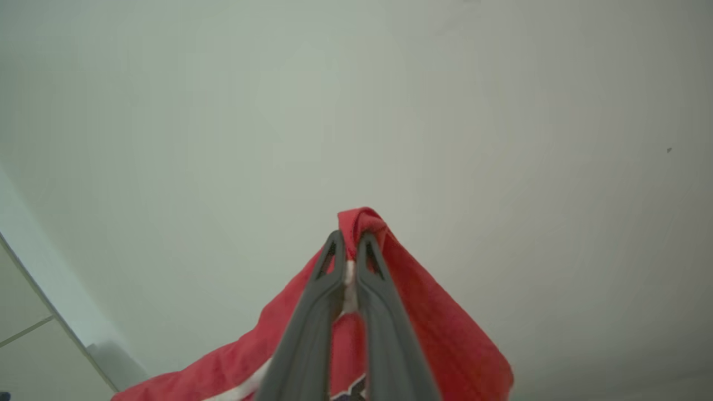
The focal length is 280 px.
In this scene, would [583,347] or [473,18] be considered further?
[583,347]

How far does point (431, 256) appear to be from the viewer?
482 mm

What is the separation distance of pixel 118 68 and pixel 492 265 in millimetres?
721

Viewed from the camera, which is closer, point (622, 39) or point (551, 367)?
point (622, 39)

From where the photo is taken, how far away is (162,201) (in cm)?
51.6

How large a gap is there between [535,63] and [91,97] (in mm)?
753

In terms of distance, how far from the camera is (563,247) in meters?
0.392

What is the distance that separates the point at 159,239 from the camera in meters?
0.549

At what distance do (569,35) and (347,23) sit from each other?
276 mm

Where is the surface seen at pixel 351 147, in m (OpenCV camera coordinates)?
(-0.007, -0.081, 0.420)

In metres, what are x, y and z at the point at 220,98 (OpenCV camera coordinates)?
(-0.219, -0.165, 0.439)

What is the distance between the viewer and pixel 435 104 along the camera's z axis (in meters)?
0.394

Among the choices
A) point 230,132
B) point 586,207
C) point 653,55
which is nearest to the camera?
point 653,55

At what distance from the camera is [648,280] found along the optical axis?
1.175 feet

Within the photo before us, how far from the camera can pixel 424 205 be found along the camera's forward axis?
457 millimetres

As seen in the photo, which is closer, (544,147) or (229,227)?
(544,147)

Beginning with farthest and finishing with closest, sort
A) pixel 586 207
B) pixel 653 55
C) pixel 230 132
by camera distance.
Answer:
pixel 230 132, pixel 586 207, pixel 653 55

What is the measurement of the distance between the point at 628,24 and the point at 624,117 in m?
0.105

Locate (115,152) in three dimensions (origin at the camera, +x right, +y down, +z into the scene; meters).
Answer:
(-0.468, -0.095, 0.517)

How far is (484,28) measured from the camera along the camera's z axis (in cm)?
34.4

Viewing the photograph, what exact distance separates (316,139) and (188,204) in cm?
28.0

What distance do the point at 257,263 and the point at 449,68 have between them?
1.471ft

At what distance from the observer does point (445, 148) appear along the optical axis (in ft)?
1.359
